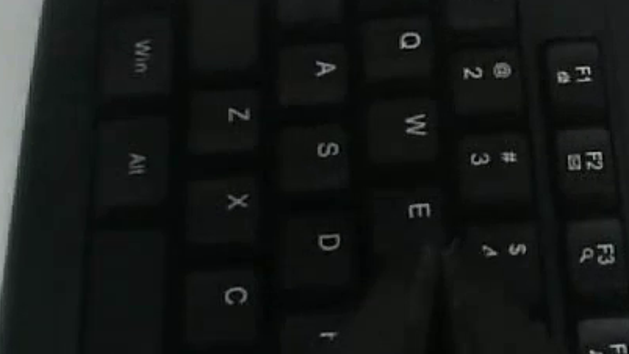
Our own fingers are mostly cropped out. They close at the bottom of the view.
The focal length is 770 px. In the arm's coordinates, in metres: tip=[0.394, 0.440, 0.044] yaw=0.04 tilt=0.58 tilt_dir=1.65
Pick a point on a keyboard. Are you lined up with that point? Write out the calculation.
Keyboard: pixel (294, 88)
Spot straight below the gripper: (436, 332)
Error right in the image ~ -0.031 m
Error up in the image ~ 0.050 m
Image right, in the arm's axes = (cos(yaw), sin(yaw)) = (cos(0.04), sin(0.04)) = (0.999, 0.040)
Image up, in the arm's axes = (-sin(yaw), cos(yaw)) = (-0.040, 0.999)
Move = error right * image right + error up * image up = -0.031 * (0.999, 0.040) + 0.050 * (-0.040, 0.999) = (-0.033, 0.049) m
Goal = tip + move = (0.394, 0.440) + (-0.033, 0.049) = (0.361, 0.489) m
Distance to move = sqrt((-0.033)**2 + 0.049**2) = 0.059 m
Lined up (within 0.02 m)? 0.059 >= 0.02, so no
